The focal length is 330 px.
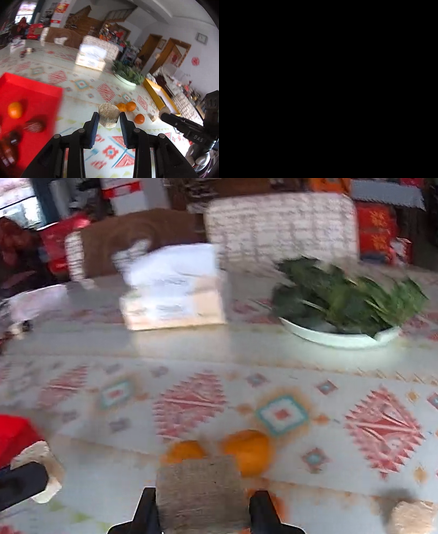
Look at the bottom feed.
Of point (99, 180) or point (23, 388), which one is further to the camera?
point (99, 180)

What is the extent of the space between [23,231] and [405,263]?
3824 millimetres

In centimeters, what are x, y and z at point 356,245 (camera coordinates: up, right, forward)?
(31.2, 37.1, 81.2)

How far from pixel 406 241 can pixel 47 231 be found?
3069 mm

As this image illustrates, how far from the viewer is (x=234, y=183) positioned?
11.394ft

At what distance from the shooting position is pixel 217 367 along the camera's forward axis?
362 millimetres

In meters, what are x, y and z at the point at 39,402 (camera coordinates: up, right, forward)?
(-0.051, -0.227, 0.371)

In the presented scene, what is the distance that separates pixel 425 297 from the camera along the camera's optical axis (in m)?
0.332

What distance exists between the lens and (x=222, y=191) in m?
3.499

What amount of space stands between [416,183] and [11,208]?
21.120ft

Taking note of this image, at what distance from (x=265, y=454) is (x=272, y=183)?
3496mm

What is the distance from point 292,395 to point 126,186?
8.767ft

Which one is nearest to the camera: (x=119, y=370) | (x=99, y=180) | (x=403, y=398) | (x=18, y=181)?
(x=403, y=398)

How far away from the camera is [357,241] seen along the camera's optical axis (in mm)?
807

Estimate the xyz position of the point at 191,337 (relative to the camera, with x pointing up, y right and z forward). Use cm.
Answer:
(2.5, -3.6, 43.3)

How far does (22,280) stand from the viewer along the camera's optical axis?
3027 millimetres

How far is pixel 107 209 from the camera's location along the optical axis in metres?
2.627

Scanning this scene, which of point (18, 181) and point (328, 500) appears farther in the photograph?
point (18, 181)

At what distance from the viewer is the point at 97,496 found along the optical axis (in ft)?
0.775

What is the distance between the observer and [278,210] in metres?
0.831

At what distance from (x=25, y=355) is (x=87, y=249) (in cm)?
62.2

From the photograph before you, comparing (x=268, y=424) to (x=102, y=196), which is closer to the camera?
(x=268, y=424)

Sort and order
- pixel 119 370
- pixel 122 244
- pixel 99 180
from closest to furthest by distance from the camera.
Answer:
pixel 119 370, pixel 122 244, pixel 99 180
